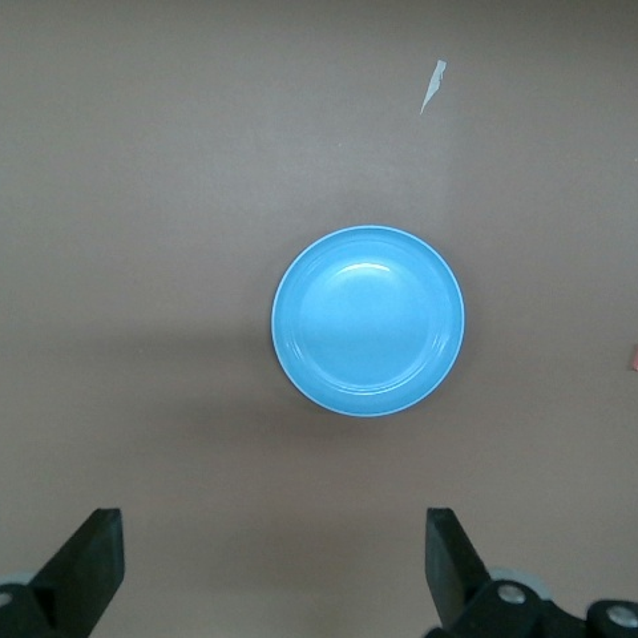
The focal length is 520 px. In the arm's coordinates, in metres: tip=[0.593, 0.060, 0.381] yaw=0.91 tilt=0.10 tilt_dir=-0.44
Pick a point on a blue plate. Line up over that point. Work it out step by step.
Blue plate: at (367, 311)
Going straight down, the gripper lands at: (290, 318)
Offset right in the picture ≈ 0.080 m
Offset up in the picture ≈ 0.004 m
Picture right, in the arm's axes = (cos(yaw), sin(yaw)) = (cos(0.91), sin(0.91)) = (0.614, 0.790)
Picture up, in the arm's axes = (-sin(yaw), cos(yaw)) = (-0.790, 0.614)
Move = offset right × picture right + offset up × picture up = 0.080 × (0.614, 0.790) + 0.004 × (-0.790, 0.614) = (0.046, 0.066) m
Target = tip + move = (0.593, 0.060) + (0.046, 0.066) = (0.639, 0.126) m
Length of the move = √(0.046² + 0.066²) = 0.080 m
Lined up to begin with (within 0.02 m)? 0.080 ≥ 0.02, so no
